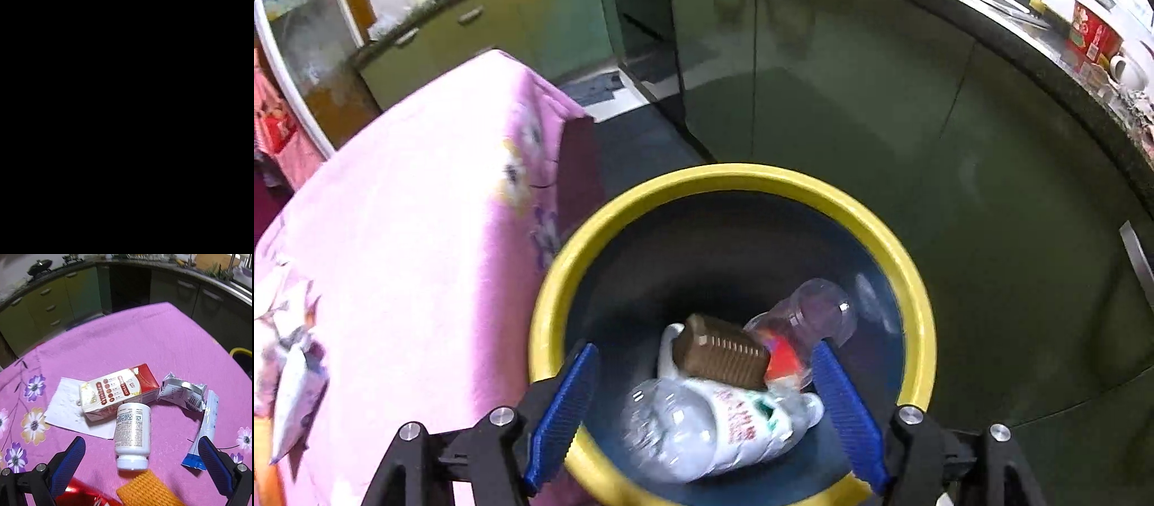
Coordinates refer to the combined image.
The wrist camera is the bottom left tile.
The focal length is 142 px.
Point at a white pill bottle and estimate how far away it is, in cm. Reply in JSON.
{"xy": [133, 435], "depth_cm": 16.1}
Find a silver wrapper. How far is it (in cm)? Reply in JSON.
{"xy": [182, 393], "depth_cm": 20.9}
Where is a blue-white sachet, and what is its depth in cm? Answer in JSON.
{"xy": [208, 423], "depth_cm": 19.0}
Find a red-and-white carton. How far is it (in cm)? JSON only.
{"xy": [119, 393], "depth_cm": 19.9}
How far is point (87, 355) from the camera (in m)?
0.28
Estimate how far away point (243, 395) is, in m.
0.25
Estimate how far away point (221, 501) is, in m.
0.15
